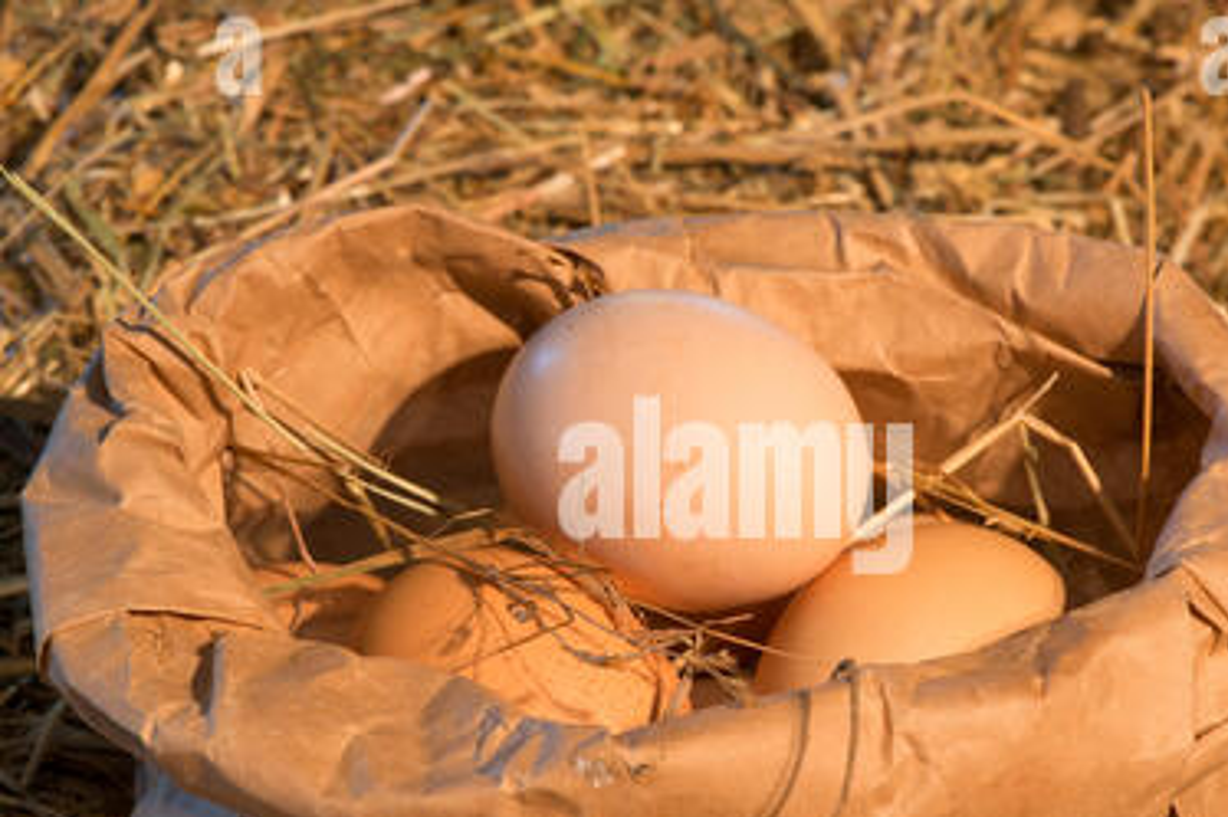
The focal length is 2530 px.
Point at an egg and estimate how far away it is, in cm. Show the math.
Pixel: (681, 447)
Edges: (504, 382), (858, 513)
Apparent size = √((858 - 504)² + (513 - 382)²) = 377 px
Physical size ≈ 5.8 cm
Depth = focal length · physical size / apparent size = 2530 · 5.8 / 377 = 38.9 cm
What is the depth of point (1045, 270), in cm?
41.9
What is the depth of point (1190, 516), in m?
0.367
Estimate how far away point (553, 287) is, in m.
0.427
